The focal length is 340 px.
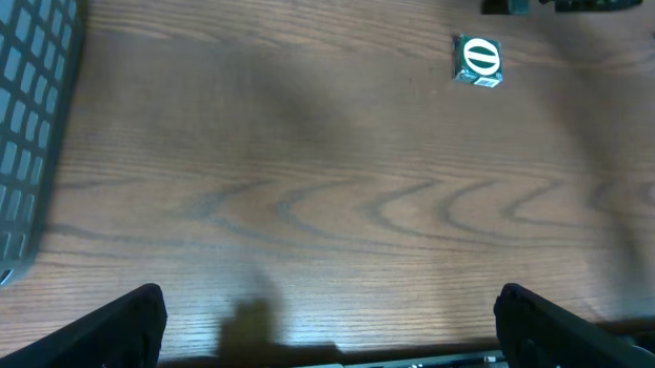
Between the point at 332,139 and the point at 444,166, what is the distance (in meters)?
0.157

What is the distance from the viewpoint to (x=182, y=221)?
1.246 ft

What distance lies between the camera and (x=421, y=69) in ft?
1.576

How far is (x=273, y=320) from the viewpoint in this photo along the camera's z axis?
1.241ft

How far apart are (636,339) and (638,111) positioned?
13.75 inches

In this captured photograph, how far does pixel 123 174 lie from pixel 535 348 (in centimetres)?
41.0

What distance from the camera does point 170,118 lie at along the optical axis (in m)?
0.399

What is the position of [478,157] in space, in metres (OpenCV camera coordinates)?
(0.208, -0.037, 0.471)

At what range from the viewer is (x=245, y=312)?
1.227 feet

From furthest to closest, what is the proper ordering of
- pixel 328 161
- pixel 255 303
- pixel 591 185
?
pixel 591 185 > pixel 328 161 > pixel 255 303

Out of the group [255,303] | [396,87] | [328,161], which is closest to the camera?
[255,303]

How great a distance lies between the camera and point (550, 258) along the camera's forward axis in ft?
1.515

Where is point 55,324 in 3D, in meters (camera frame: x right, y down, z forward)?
(-0.271, 0.140, 0.337)

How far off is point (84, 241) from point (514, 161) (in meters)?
0.542

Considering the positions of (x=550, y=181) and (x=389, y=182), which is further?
(x=550, y=181)

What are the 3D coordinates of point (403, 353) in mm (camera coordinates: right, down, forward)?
(89, 199, 399)

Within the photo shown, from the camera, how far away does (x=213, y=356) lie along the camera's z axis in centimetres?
35.9

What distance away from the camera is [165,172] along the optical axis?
38.6 centimetres

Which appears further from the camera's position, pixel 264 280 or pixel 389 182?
pixel 389 182

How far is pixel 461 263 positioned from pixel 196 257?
322 mm

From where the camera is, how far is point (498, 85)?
0.501 meters

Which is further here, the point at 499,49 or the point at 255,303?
the point at 499,49

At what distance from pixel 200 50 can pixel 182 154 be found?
0.440 feet
